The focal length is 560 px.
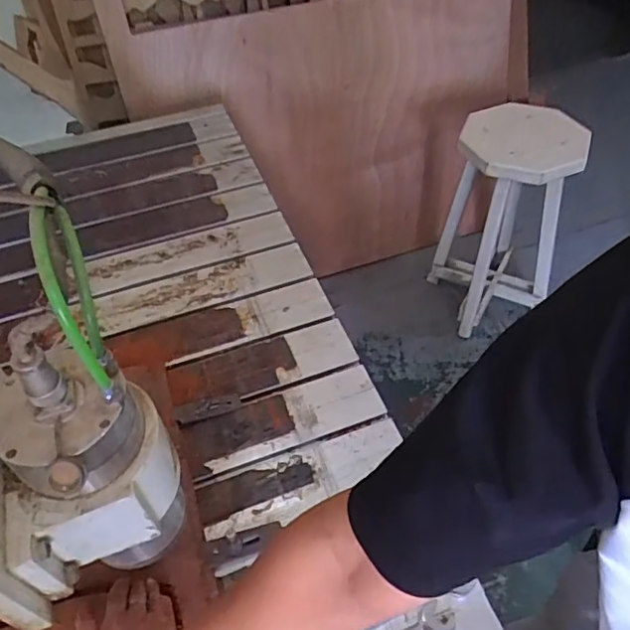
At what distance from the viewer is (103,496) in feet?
1.366

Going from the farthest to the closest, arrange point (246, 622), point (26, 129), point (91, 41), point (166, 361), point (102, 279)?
1. point (91, 41)
2. point (26, 129)
3. point (102, 279)
4. point (166, 361)
5. point (246, 622)

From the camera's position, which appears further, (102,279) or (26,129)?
(26,129)

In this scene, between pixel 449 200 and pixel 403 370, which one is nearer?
pixel 403 370

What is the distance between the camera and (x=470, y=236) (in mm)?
1916

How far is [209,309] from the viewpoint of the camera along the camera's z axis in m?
0.941

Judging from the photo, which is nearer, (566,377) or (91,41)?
(566,377)

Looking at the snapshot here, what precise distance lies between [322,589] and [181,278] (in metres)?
0.688

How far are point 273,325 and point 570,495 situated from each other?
0.688 metres

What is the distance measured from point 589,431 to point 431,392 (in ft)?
4.890

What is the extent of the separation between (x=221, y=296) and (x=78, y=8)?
100.0cm

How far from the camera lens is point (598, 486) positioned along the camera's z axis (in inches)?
9.63

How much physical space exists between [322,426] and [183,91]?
1.248m

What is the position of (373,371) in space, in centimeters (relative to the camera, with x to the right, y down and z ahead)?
(18.1, 17.5, 174.3)

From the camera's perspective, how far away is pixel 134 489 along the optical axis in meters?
0.424

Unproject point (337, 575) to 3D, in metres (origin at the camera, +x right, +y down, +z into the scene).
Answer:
(0.015, 0.176, 0.379)

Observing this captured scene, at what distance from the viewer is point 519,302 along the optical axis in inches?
73.34

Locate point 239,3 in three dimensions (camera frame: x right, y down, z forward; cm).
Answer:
(-22.9, -95.2, 171.3)

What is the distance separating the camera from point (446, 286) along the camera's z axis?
1.925 meters

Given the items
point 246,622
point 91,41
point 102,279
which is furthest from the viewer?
point 91,41

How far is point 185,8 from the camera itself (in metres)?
1.597

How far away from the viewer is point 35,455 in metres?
0.381

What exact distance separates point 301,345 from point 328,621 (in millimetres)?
507
